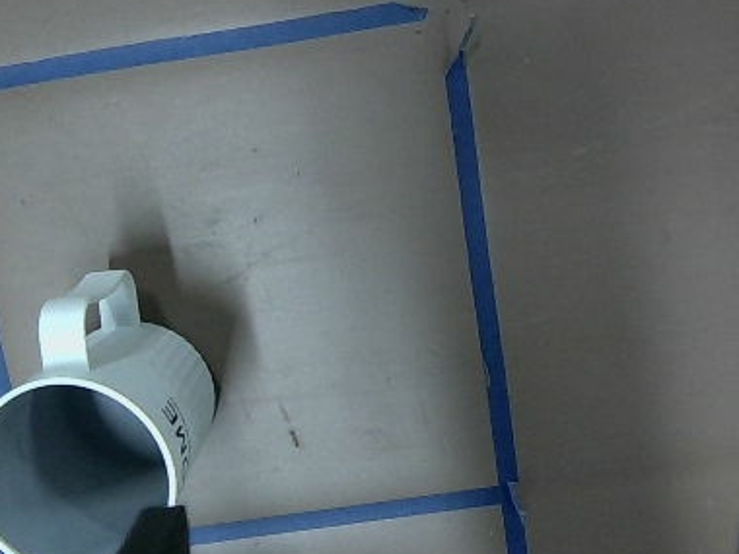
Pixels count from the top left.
[request] Find the distance between pixel <185, 183> and the camera. Tell me briefly.
[reply] About 42.2 cm.
[request] Estimate how far pixel <57, 516> lies from pixel <438, 28> in the physical scene. Tell me briefly.
[reply] Straight line: 26.9 cm.
[request] In this picture, how far from the camera is pixel <203, 220>? Tell me briefly.
[reply] Estimated at 42.7 cm.
[request] Please tell me the depth of pixel <57, 516> as seen from the camera. Tell me briefly.
[reply] Pixel <57, 516> sits about 39.5 cm away.
